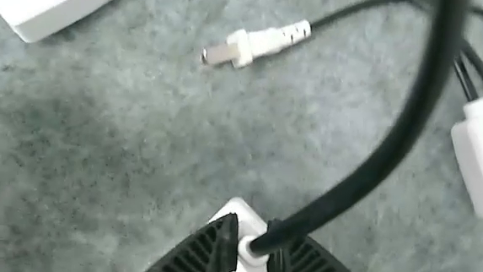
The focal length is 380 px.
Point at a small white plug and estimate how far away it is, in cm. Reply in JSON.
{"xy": [244, 46], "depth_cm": 17.4}
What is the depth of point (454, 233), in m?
0.19
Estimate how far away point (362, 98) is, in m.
0.19
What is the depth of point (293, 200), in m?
0.18
